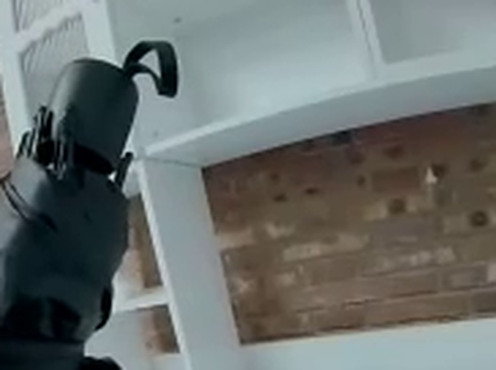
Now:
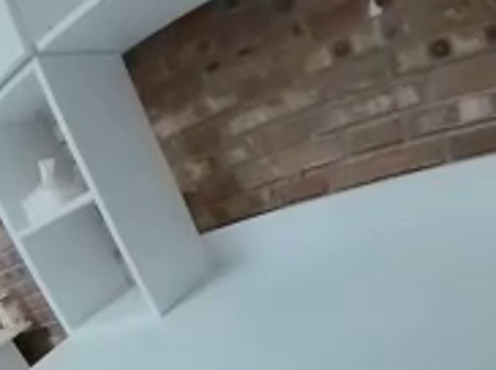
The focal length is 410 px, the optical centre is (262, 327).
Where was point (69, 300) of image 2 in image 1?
out of view
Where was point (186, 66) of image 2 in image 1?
[254, 192]
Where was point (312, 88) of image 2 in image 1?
[365, 234]
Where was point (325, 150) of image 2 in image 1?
[367, 290]
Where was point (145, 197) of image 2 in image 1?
[206, 305]
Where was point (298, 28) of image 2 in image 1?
[362, 180]
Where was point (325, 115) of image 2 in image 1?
[372, 259]
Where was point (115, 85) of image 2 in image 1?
[194, 197]
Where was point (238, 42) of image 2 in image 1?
[307, 181]
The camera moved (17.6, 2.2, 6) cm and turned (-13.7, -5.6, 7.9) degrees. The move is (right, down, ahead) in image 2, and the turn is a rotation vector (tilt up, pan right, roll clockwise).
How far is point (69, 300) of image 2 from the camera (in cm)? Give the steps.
Same point in image 1: out of view, so can't triangulate
Estimated depth ≈ 90.3 cm
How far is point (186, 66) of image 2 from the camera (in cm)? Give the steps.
Same point in image 1: (254, 192)
Lens distortion: too large to triangulate
Estimated depth ≈ 80.7 cm
